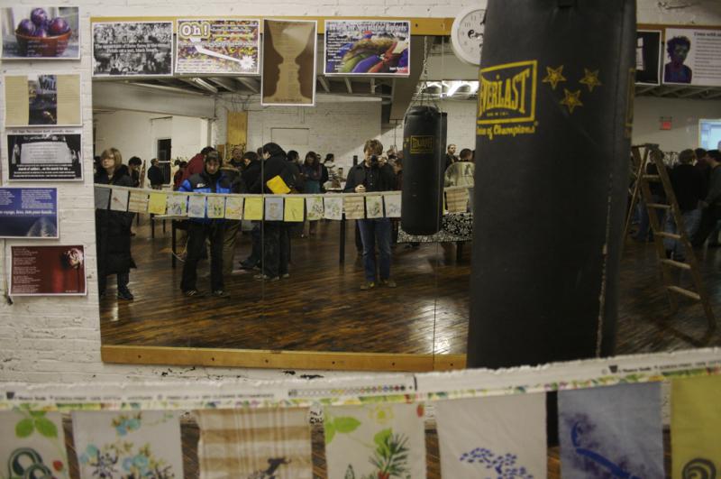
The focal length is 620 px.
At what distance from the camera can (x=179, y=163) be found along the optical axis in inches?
142

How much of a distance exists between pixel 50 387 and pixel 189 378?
219 centimetres

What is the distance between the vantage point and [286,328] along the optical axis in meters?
3.60

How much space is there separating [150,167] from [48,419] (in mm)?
2428

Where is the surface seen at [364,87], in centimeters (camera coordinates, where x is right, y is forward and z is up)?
(2, 342, 84)

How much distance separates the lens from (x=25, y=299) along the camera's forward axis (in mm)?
3531

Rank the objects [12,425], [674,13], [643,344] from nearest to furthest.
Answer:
[12,425] < [674,13] < [643,344]

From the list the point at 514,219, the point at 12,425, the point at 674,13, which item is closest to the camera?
the point at 12,425

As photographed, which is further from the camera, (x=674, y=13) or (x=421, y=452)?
(x=674, y=13)

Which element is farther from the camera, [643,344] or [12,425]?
[643,344]

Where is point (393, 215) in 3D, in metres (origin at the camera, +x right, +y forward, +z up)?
(0.19, 3.66, 0.14)

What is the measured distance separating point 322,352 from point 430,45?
1.78 metres

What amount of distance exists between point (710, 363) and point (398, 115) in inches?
96.2

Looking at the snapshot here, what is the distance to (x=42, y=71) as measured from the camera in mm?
3344

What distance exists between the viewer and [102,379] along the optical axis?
11.7 ft

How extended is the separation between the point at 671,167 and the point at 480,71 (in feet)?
8.47

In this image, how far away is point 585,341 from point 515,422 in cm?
45

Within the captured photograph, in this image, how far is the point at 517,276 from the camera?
5.66ft

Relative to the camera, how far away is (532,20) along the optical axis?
1.65m

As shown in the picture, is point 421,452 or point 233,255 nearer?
point 421,452

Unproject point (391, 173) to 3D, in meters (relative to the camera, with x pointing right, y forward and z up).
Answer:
(0.18, 3.63, 0.39)

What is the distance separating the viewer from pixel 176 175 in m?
3.64

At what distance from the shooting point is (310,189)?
3.62m
